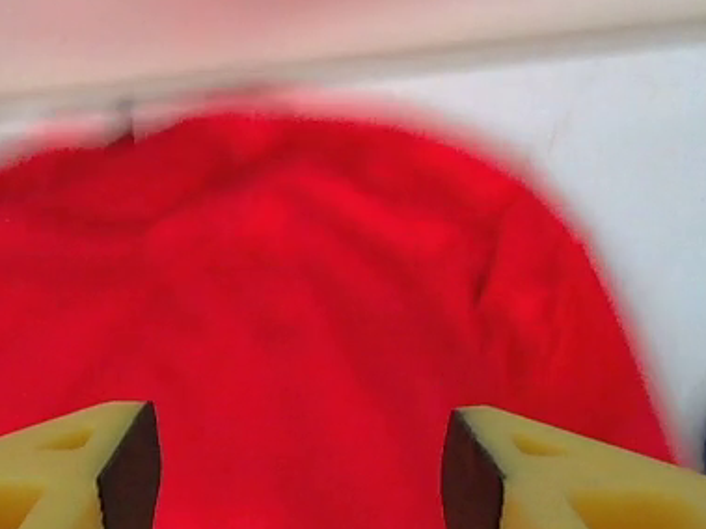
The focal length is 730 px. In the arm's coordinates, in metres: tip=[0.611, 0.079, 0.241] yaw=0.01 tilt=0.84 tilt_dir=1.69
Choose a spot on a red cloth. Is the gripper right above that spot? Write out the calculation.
Red cloth: at (308, 284)
Where the gripper would land: (359, 453)
Gap right in the image ~ -0.020 m
Gap up in the image ~ 0.066 m
Image right, in the arm's axes = (cos(yaw), sin(yaw)) = (cos(0.01), sin(0.01)) = (1.000, 0.010)
Image up, in the arm's axes = (-sin(yaw), cos(yaw)) = (-0.010, 1.000)
Move = gap right * image right + gap up * image up = -0.020 * (1.000, 0.010) + 0.066 * (-0.010, 1.000) = (-0.021, 0.066) m
New position = tip + move = (0.611, 0.079) + (-0.021, 0.066) = (0.590, 0.145) m
Distance to move = sqrt((-0.021)**2 + 0.066**2) = 0.069 m
Lined up (within 0.02 m)? 0.069 >= 0.02, so no
